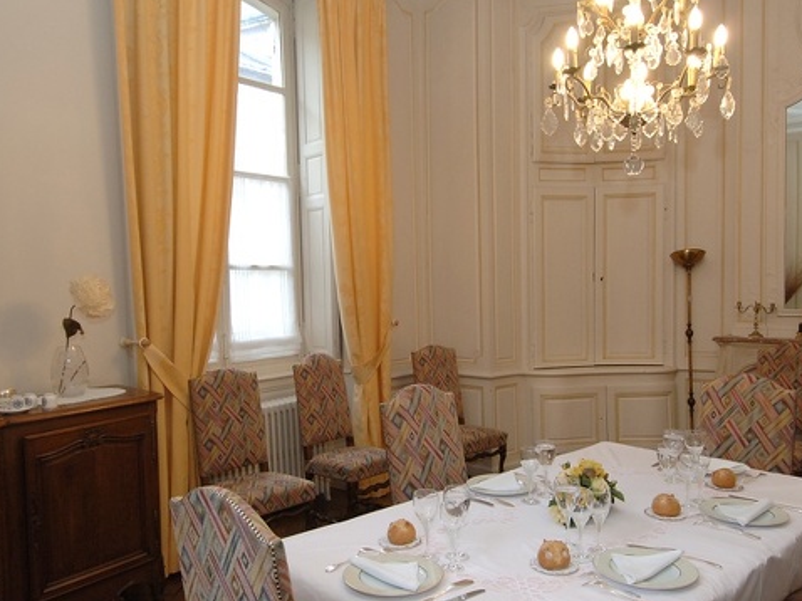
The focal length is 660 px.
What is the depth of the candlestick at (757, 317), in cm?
472.2
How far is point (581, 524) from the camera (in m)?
1.838
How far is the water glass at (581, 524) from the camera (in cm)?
187.2
